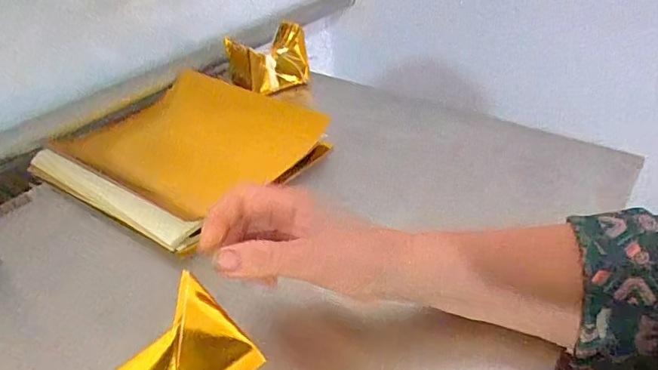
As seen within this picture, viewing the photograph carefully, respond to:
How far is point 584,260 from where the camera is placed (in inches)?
12.24

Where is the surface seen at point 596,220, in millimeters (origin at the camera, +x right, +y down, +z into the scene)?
(183, 24, 331)

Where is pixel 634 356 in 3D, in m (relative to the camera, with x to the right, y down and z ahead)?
(0.196, 0.110, 0.311)

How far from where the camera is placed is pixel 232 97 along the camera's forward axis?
58.9 centimetres

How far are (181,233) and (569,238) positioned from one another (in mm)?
300

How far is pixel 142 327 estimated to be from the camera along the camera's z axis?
0.378 metres

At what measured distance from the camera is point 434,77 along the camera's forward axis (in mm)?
1024

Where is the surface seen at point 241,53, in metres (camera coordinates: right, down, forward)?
(-0.110, -0.166, 0.612)

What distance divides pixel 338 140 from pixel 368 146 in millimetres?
36

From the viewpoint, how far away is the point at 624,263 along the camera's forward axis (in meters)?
0.307

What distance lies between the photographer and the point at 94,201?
18.71 inches

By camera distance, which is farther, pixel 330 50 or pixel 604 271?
pixel 330 50

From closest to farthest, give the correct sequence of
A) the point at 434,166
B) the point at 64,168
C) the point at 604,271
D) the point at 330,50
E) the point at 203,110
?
1. the point at 604,271
2. the point at 64,168
3. the point at 434,166
4. the point at 203,110
5. the point at 330,50

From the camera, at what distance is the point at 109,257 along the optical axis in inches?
17.25

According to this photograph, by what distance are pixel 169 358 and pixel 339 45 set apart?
85.7cm

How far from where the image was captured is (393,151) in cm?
55.6

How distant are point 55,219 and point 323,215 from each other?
1.038ft

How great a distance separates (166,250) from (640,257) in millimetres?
358

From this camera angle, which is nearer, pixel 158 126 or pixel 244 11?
pixel 158 126

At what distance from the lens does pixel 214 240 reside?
0.306 metres

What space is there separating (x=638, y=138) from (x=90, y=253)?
659mm

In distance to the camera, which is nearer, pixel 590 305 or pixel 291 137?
pixel 590 305

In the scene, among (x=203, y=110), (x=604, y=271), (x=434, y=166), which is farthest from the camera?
(x=203, y=110)
